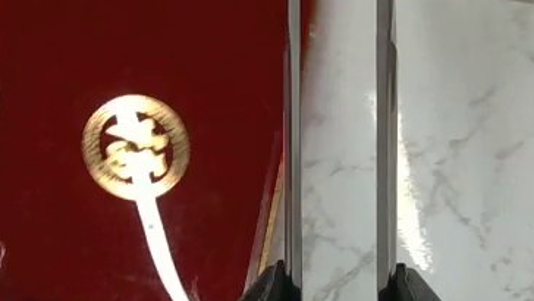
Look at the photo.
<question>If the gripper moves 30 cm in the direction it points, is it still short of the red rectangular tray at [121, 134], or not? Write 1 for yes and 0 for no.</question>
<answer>0</answer>
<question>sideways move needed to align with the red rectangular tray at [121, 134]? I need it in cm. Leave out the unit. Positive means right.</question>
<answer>-11.9</answer>
